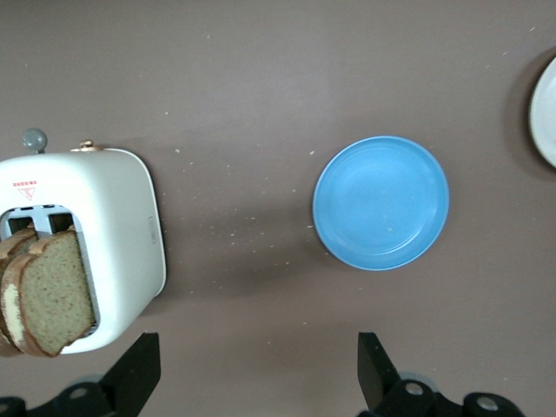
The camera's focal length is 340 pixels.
For alignment with the toaster at pixel (95, 188), would you move the gripper left or right?
Confirmed: left.

How far sideways must you move the gripper to be aligned with the blue plate at pixel (380, 200)?
About 16.0 centimeters to the right, I think.

Is the bread at pixel (45, 297) rightward of where the gripper currently is? Return a boolean.
false

how much further does the gripper need to advance to be level with the bread at pixel (45, 297)
14.3 centimeters from the fingertips.

Along the line the hand is pointing, how far ahead of the fingertips does the blue plate at pixel (380, 200) lie?
Roughly 34.8 centimeters.

